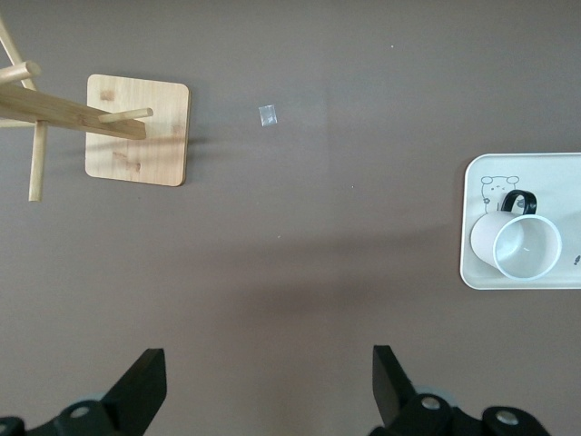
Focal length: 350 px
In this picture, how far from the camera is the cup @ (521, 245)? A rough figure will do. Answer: 57cm
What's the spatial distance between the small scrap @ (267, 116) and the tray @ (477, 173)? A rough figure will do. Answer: 34cm
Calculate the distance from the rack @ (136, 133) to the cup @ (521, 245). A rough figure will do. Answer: 63cm
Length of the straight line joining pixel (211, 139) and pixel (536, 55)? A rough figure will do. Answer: 51cm
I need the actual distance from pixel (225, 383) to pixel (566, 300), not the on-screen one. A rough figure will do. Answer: 60cm
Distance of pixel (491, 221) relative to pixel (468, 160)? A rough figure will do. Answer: 10cm
